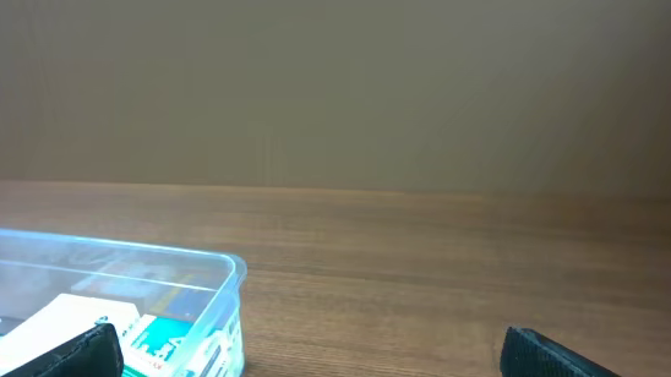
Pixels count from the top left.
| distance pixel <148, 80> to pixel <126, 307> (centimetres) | 40.2 |
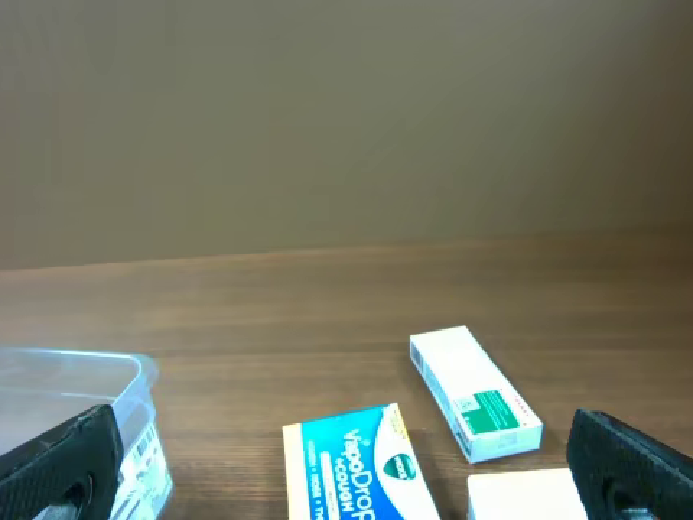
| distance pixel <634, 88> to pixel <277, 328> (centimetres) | 49.0 |
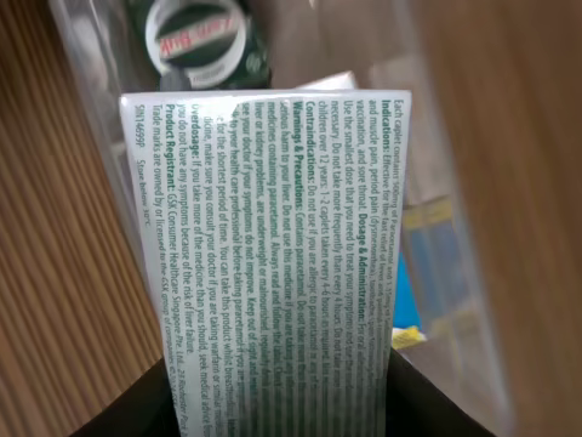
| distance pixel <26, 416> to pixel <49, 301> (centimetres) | 7.9 |
